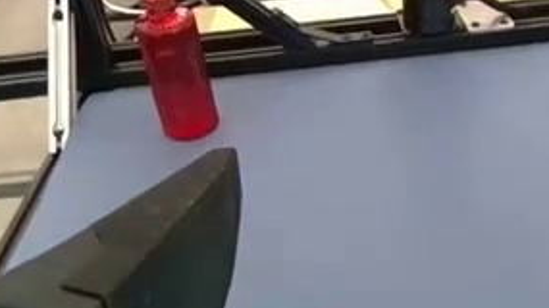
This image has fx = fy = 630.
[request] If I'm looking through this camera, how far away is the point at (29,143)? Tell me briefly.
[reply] Its depth is about 222.2cm.
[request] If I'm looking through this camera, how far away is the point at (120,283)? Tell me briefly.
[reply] Its depth is about 6.7cm.
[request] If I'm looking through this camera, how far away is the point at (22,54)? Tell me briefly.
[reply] Its depth is about 71.5cm.
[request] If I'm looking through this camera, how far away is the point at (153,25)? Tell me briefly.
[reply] Its depth is about 53.0cm.
